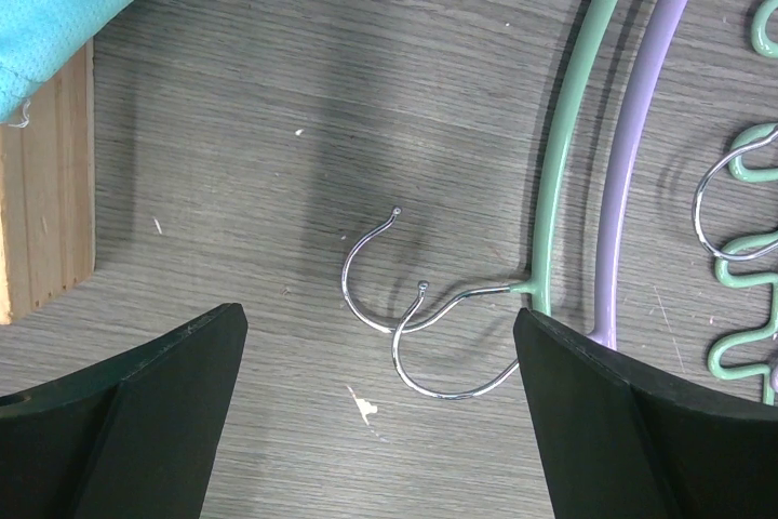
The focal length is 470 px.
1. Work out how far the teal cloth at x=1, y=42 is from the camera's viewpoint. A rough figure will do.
roughly 118 millimeters
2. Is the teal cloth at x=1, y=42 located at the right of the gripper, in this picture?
no
